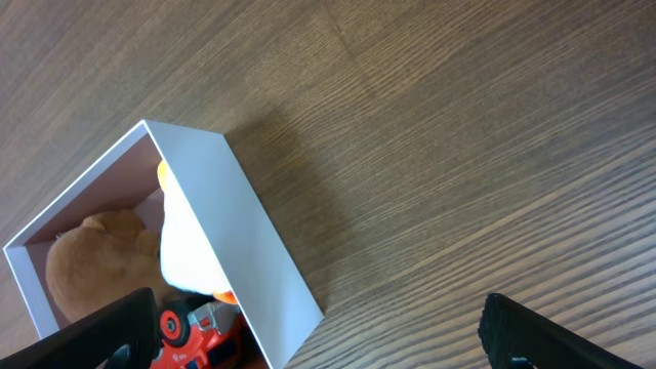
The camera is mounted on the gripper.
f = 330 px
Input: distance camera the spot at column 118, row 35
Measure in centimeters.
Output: Roughly 35.6 cm from the viewpoint.
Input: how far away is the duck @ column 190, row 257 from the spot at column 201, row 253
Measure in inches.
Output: About 0.4 in, straight-line.
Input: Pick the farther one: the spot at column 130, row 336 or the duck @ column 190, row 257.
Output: The duck @ column 190, row 257 is further away.
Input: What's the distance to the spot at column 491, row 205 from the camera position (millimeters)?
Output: It's roughly 243 mm from the lens.
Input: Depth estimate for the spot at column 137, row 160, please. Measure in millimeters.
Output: About 269 mm from the camera.
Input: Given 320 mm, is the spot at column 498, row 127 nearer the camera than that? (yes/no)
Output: Yes.
